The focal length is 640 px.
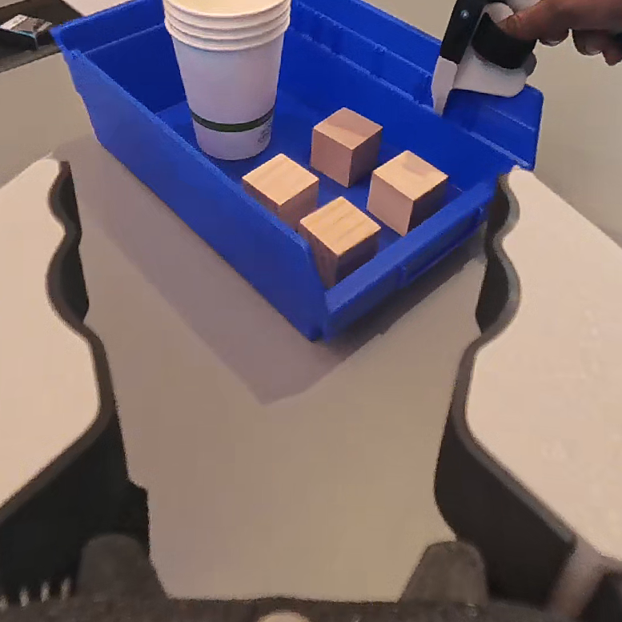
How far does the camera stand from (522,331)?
0.087 m

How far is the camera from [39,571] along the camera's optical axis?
72mm

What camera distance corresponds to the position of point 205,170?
14.61 inches

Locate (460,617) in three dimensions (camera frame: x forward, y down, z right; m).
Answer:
(0.056, 0.023, 0.012)

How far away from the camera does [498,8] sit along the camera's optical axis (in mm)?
388

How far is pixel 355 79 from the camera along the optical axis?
51.0cm

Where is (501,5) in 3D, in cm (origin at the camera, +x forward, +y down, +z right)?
(38.8, -19.7, 12.1)

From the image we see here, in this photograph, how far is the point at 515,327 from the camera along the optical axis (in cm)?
8.7

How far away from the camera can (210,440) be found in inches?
14.66

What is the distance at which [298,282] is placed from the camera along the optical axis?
0.370 metres

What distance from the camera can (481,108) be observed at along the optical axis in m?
0.448
